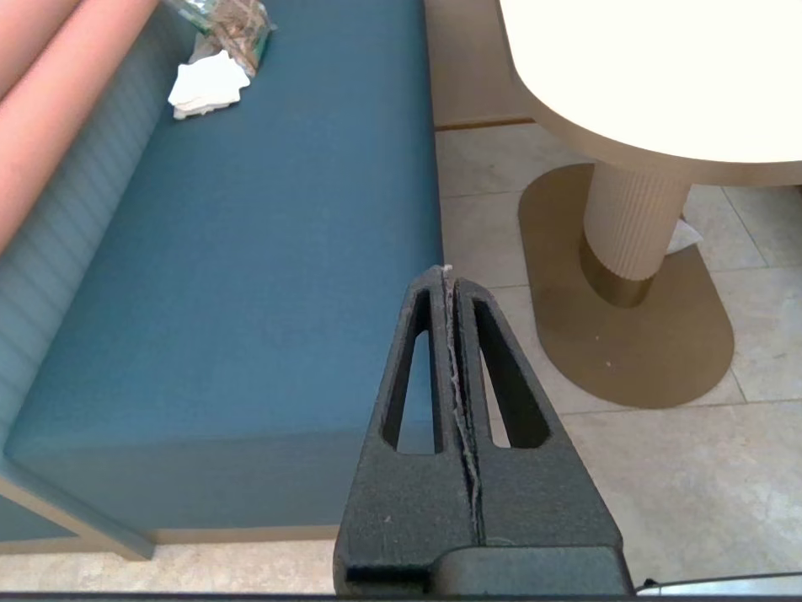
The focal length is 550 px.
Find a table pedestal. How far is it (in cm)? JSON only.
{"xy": [634, 330], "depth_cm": 115.7}
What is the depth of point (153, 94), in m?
0.974
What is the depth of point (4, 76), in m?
0.597
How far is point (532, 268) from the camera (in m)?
1.290
